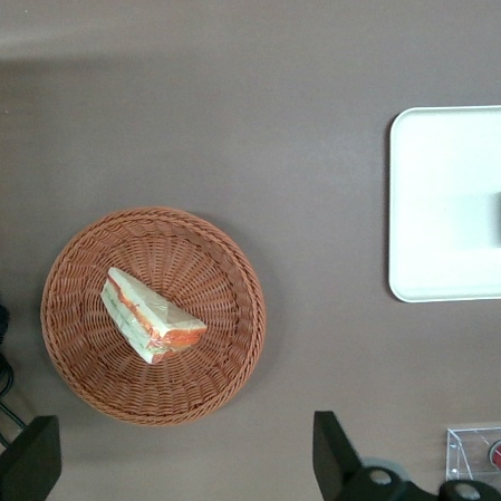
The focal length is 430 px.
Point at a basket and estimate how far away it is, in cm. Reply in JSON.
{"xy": [172, 250], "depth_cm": 60.3}
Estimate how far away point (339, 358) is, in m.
0.633
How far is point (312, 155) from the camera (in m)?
0.594
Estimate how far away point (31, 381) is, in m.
0.633
